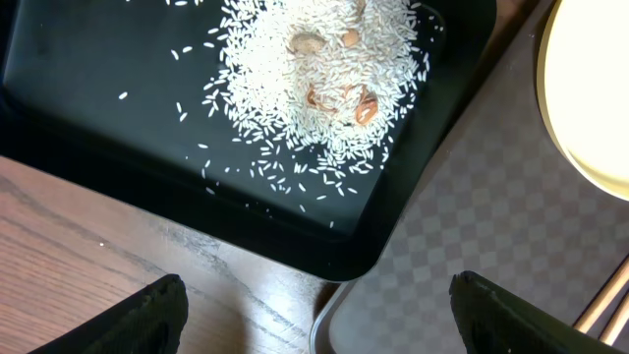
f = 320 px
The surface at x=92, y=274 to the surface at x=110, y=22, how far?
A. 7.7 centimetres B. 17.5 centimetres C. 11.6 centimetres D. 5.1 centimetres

B

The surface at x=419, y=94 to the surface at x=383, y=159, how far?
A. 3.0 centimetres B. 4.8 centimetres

B

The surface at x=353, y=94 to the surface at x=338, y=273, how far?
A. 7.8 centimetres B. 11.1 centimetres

B

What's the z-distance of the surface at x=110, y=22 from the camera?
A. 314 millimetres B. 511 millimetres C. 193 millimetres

C

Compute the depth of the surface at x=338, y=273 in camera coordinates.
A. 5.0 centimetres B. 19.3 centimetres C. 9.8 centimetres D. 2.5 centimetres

B

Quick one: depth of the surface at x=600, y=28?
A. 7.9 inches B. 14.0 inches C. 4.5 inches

A

